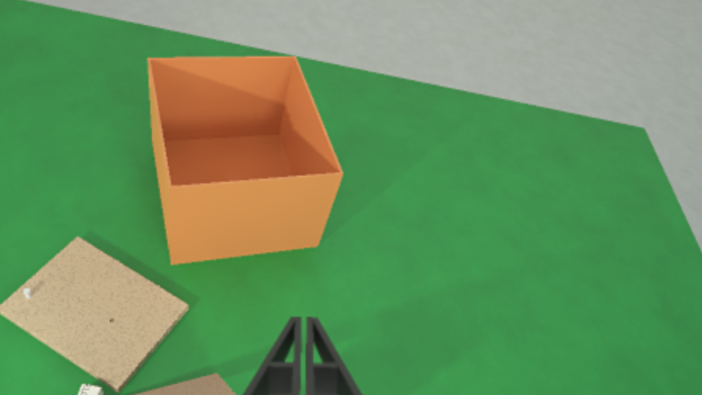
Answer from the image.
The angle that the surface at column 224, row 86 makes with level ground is 90 deg.
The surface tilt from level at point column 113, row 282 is 0 deg.
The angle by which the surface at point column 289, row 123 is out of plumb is 1 deg.
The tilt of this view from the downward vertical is 43 deg.
